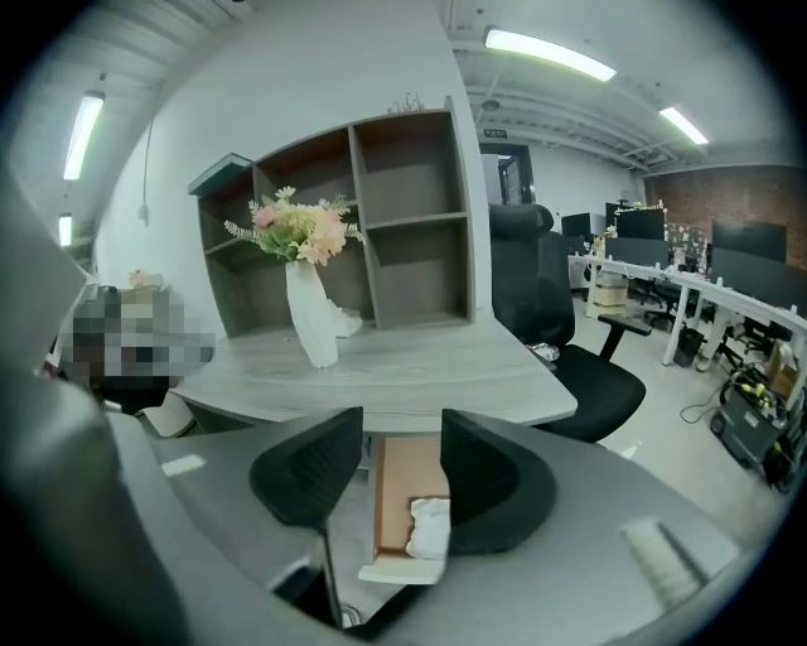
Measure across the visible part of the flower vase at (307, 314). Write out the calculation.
Physical span ≈ 7.5 cm
Edges: (291, 318), (331, 309)
Span in pixels = √((331 - 291)² + (318 - 309)²) = 41 px
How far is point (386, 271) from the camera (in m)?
0.58
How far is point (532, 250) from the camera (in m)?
0.77
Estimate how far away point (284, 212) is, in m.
0.27
